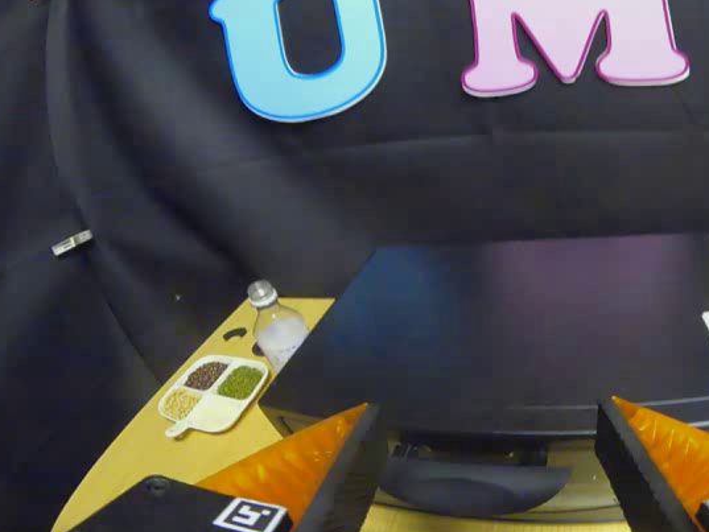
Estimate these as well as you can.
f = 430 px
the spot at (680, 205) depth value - 59 cm.
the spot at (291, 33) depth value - 66 cm.
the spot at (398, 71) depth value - 65 cm.
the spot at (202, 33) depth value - 70 cm.
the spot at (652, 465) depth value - 8 cm.
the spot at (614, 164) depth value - 60 cm.
